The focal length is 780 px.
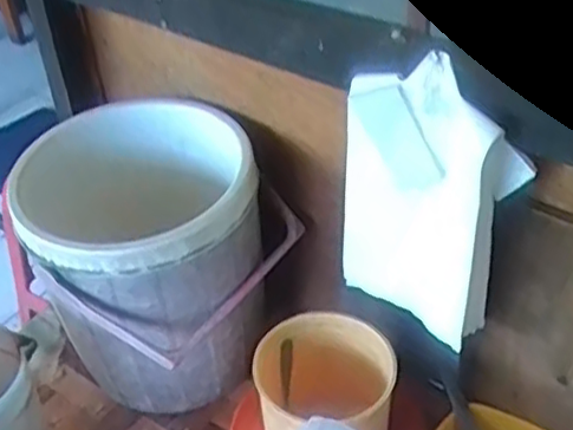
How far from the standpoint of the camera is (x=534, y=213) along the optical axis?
692 millimetres

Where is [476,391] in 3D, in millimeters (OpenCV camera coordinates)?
(202, 188, 835)

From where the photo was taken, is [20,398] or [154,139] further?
[154,139]

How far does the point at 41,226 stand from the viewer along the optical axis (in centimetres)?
84.7

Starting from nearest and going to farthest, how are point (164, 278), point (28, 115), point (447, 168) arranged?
point (447, 168) → point (164, 278) → point (28, 115)

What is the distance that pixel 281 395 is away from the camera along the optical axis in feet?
2.878

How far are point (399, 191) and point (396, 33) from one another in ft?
0.465

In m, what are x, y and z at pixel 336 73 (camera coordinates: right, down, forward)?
(0.046, -0.130, 0.722)

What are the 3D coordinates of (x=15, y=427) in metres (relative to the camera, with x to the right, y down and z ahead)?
(-0.253, 0.198, 0.731)

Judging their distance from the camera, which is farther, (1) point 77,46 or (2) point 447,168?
(1) point 77,46

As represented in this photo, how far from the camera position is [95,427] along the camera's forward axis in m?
0.939

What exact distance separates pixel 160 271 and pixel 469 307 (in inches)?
11.38

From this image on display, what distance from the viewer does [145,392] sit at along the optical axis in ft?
3.021

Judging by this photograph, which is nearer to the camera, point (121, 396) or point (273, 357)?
point (273, 357)

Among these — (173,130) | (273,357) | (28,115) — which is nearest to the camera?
(273,357)

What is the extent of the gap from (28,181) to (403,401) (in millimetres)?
503

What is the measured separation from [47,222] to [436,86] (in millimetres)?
448

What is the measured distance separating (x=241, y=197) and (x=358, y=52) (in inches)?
7.37

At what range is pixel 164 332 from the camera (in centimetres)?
82.4

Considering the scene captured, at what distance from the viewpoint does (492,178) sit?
0.638 meters

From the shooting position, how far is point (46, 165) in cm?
82.2

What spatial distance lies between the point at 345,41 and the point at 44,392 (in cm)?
58.3

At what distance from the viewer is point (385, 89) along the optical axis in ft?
2.173
